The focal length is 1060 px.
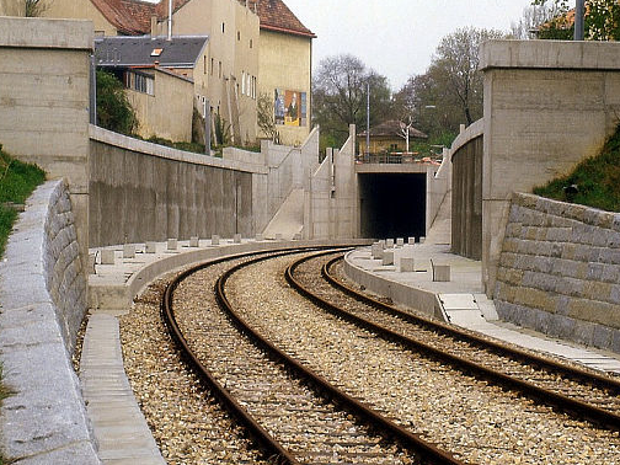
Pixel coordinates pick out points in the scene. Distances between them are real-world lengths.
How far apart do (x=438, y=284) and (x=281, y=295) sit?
13.1ft

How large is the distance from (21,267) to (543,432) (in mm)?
6003

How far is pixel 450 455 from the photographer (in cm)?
836

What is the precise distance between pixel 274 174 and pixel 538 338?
1838 inches

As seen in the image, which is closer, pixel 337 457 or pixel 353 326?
pixel 337 457

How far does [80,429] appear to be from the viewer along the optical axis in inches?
243

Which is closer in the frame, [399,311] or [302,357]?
[302,357]

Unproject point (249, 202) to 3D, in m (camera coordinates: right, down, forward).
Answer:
(-3.31, -1.64, 57.87)

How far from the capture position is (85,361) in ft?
44.8

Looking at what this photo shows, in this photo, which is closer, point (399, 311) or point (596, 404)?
point (596, 404)

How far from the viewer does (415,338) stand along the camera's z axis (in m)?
16.8

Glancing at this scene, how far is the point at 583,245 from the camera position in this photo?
16465 mm

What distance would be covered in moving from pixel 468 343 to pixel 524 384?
445 centimetres

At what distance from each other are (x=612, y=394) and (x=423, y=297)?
388 inches

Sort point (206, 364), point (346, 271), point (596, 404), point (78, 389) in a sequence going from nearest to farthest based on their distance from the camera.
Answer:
point (78, 389), point (596, 404), point (206, 364), point (346, 271)

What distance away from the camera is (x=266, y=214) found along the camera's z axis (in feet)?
200

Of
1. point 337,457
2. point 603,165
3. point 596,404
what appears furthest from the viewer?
point 603,165

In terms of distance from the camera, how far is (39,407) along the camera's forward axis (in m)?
6.58

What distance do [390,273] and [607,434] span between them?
18.2m

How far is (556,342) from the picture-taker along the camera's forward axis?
16.2m

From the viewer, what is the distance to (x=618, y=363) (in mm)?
13875

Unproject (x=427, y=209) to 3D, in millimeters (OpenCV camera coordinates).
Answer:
(6614, -1281, 59669)

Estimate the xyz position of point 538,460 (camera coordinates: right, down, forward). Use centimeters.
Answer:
(186, 186, 859)
